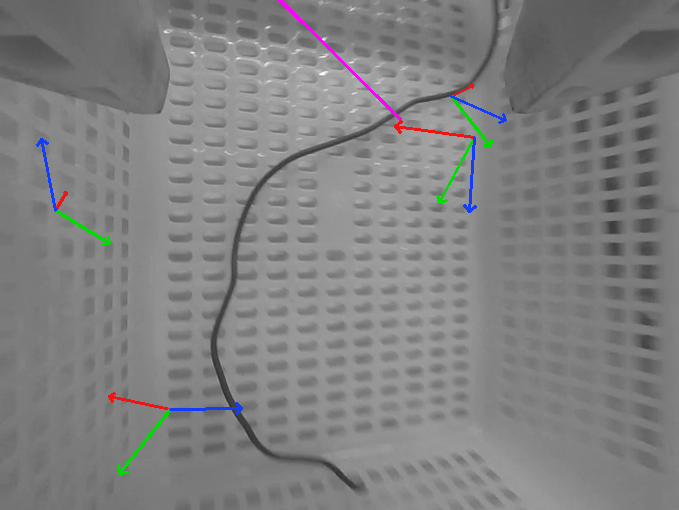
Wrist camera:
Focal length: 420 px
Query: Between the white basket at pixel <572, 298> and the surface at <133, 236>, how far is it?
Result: About 0.215 m.
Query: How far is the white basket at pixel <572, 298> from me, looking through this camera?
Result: It's roughly 0.212 m from the lens.
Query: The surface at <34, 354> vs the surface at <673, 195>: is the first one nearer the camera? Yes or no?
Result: Yes
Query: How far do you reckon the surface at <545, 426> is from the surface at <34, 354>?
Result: Around 0.228 m.
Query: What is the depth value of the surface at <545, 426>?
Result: The camera is 0.217 m from the surface at <545, 426>.
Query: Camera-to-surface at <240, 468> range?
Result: I'd estimate 0.202 m.
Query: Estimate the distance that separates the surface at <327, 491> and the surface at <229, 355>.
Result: Close to 0.081 m.
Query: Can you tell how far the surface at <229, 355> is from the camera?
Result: Close to 0.208 m.
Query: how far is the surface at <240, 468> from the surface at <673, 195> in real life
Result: I get 0.232 m.
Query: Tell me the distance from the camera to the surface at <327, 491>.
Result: I'd estimate 0.199 m.
